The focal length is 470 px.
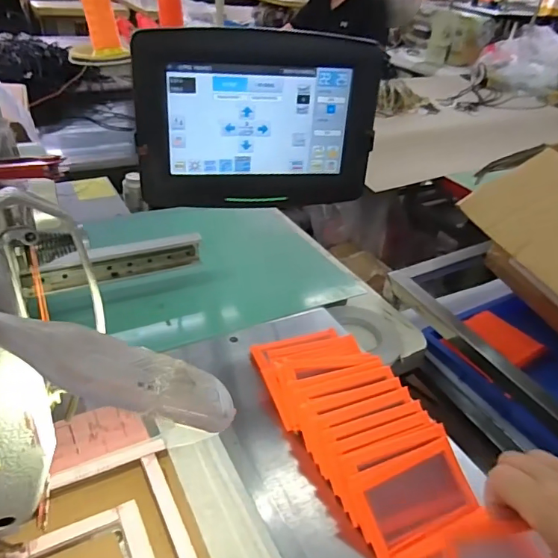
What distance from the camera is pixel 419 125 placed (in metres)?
1.495

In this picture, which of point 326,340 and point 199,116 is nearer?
point 199,116

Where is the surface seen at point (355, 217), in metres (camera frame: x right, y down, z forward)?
(0.202, -0.164, 1.288)

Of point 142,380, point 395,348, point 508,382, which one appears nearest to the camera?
point 142,380

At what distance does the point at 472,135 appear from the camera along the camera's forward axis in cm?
148.8

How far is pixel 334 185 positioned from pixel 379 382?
0.190 metres

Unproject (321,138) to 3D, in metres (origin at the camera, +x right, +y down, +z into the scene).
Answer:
(0.036, -0.122, 0.423)

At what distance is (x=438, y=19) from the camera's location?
83.79 inches

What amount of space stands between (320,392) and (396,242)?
101.7 cm

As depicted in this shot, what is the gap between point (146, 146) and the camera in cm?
38.8

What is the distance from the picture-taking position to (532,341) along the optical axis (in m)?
0.756

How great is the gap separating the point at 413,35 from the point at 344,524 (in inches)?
100.84

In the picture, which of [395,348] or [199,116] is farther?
[395,348]

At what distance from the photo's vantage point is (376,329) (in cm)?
71.7

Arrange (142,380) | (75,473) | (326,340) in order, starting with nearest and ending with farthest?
(142,380), (75,473), (326,340)

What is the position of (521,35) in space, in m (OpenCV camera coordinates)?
(1.021, -1.027, 2.119)

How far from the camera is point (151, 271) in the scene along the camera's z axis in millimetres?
577

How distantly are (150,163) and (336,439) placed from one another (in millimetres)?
279

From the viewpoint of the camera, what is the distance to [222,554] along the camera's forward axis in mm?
325

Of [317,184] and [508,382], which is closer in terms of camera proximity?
[317,184]

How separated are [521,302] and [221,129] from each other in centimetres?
62.1

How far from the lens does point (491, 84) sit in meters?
1.859

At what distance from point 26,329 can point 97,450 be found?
0.267m
